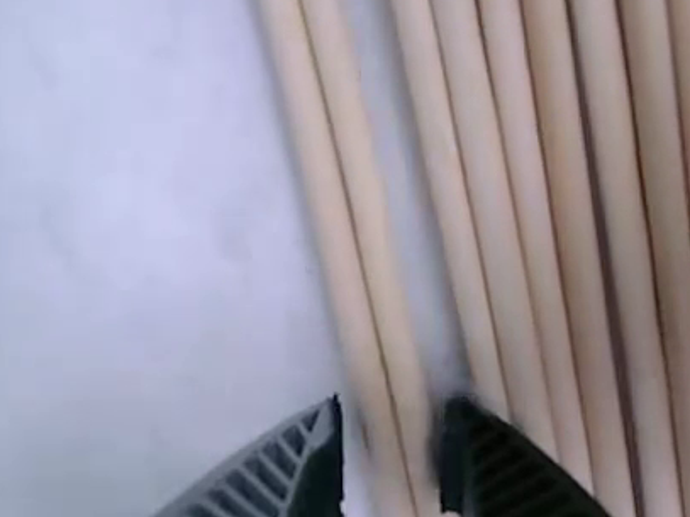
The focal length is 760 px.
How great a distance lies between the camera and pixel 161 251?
0.127m

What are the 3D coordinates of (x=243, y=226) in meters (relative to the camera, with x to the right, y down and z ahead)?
(-0.016, -0.005, 0.124)

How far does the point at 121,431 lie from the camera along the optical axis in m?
0.133

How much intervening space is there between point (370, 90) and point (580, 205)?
37mm

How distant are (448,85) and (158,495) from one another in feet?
0.279

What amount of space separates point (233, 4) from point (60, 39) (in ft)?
0.092

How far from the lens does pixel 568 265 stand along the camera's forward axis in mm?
117

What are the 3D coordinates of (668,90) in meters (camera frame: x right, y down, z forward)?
(0.047, -0.025, 0.111)

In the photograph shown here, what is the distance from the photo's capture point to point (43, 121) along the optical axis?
12.6cm

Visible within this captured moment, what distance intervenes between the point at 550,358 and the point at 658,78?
45 millimetres

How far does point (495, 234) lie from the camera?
0.387 feet

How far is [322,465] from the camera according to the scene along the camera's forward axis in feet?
0.368

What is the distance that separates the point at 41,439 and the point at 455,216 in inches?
3.21

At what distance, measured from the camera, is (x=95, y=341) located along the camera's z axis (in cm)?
13.1

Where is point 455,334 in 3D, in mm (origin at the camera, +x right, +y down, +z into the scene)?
(18, 12, 123)

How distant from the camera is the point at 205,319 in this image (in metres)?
0.128

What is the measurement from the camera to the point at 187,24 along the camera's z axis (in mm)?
120
